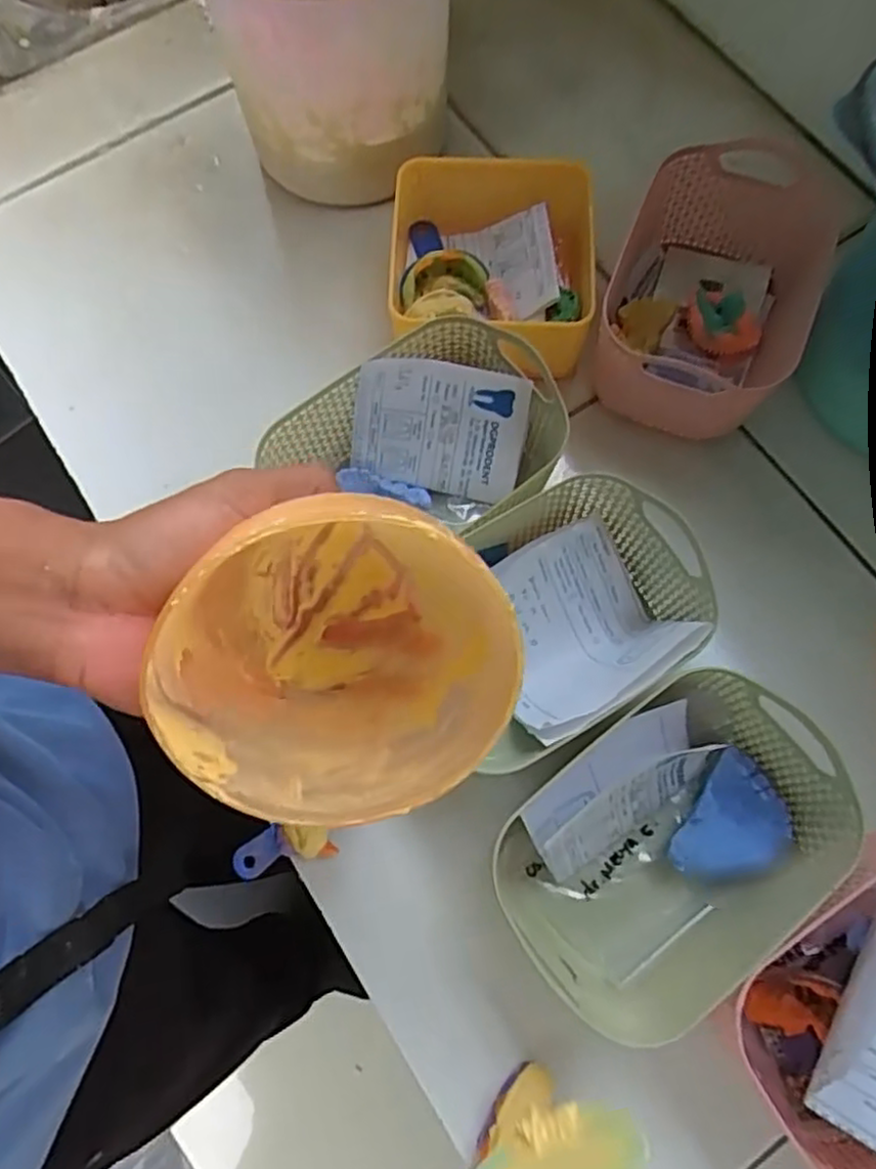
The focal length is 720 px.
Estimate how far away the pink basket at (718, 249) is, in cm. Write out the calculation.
Opposite edges: (765, 140), (666, 433)
Real span ≈ 20.6 cm
Span in the image = √((765 - 666)² + (433 - 140)²) = 309 px
Distance from the camera = focal length × real span / span in the image = 720 × 20.6 / 309 = 48.0 cm
